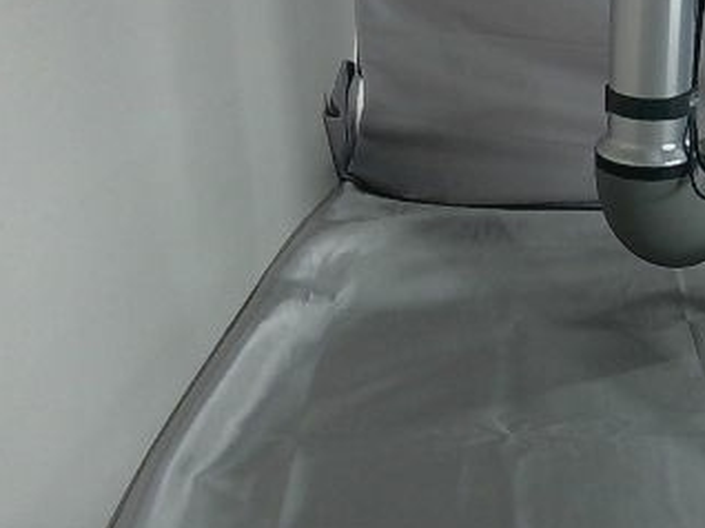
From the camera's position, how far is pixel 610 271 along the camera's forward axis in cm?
101.9

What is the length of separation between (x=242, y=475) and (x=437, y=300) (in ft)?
0.923

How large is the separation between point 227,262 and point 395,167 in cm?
53.6

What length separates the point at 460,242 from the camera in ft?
3.472

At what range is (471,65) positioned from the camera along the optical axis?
53.48 inches

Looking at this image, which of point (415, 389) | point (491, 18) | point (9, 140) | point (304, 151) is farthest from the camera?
point (491, 18)

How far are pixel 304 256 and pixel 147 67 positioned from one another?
1.105 feet

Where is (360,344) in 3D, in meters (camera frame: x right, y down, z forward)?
(0.007, 0.070, 0.903)

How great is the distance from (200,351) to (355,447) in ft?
0.573

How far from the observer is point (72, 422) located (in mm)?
677

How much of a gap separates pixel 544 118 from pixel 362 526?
2.579ft

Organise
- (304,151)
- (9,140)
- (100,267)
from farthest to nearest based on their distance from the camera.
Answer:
1. (304,151)
2. (100,267)
3. (9,140)

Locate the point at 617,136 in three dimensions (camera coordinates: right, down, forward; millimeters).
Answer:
(248, -119, 935)

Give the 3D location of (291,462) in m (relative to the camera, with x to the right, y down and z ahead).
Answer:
(-0.044, 0.146, 0.777)

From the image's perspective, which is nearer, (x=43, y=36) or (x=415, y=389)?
(x=43, y=36)

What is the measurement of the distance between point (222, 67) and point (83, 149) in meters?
0.249

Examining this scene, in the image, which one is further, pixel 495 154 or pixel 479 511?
pixel 495 154

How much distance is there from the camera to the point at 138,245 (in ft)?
2.464

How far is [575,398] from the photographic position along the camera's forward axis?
2.757 ft

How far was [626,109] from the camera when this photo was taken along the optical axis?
91.5 cm

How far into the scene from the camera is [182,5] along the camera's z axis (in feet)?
2.623

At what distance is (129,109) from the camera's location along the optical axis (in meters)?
0.722

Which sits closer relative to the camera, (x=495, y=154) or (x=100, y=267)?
(x=100, y=267)
